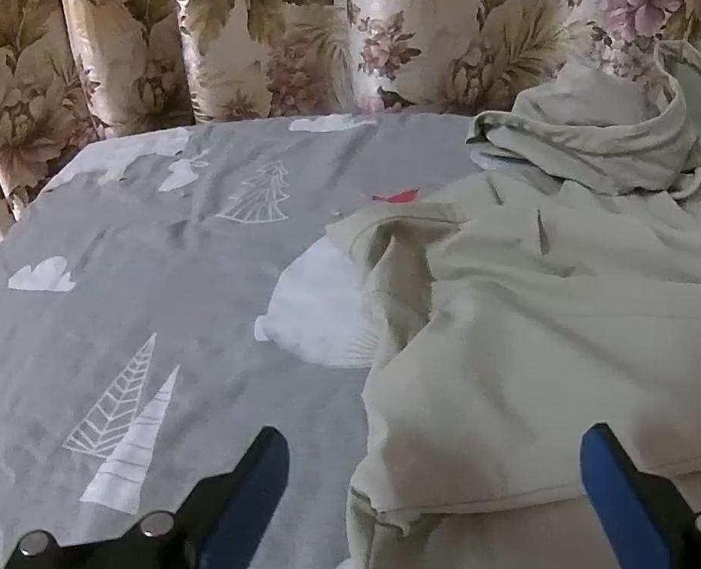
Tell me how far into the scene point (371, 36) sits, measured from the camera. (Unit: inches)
~14.7 inches
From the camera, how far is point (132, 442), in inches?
~7.7 inches
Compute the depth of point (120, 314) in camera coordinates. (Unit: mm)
~256 millimetres
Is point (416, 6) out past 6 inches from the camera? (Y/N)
Y
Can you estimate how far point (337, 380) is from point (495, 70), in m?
~0.411 metres
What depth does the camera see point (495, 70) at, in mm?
~464 millimetres
